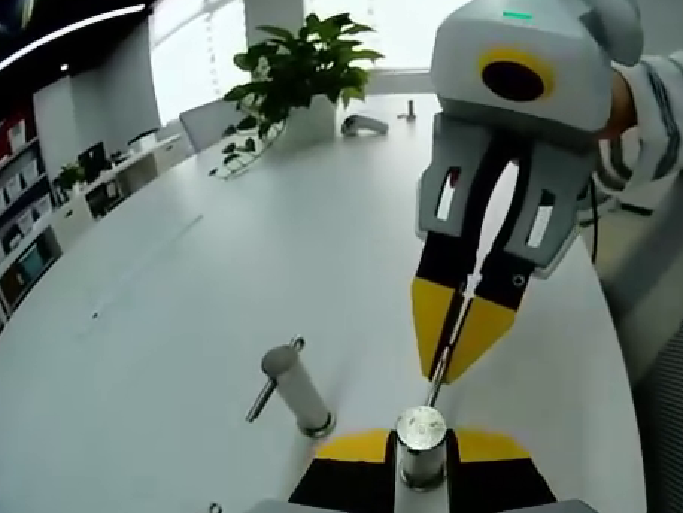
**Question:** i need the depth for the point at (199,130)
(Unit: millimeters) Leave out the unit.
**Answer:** 1213

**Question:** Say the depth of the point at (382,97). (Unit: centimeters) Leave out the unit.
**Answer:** 156.8

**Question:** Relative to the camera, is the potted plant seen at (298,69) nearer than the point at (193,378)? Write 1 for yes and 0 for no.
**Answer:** 0

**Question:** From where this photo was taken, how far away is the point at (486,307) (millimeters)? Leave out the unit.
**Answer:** 124

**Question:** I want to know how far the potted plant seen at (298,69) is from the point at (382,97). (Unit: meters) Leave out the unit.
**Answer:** 1.006

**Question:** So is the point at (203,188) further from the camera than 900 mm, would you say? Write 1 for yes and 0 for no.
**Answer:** 0

